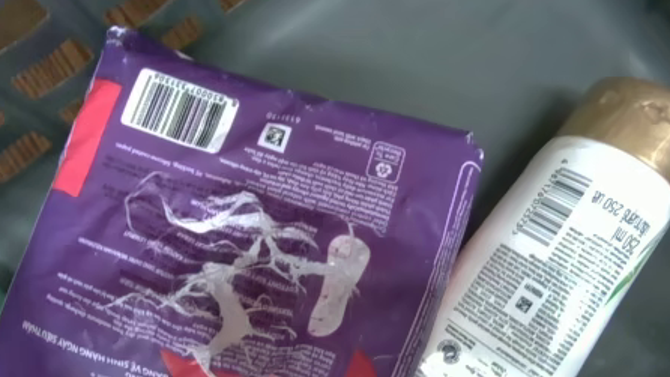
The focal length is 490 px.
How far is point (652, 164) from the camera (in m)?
0.154
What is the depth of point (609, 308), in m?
0.158
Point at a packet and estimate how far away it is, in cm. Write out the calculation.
Position in the image: (229, 287)
Edge pixels: (48, 196), (426, 335)
Span in pixels = √((426 − 48)² + (335 − 196)²) = 403 px
Actual span ≈ 12.1 cm
Distance = focal length × actual span / span in pixels = 490 × 12.1 / 403 = 14.7 cm
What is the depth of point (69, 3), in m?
0.145
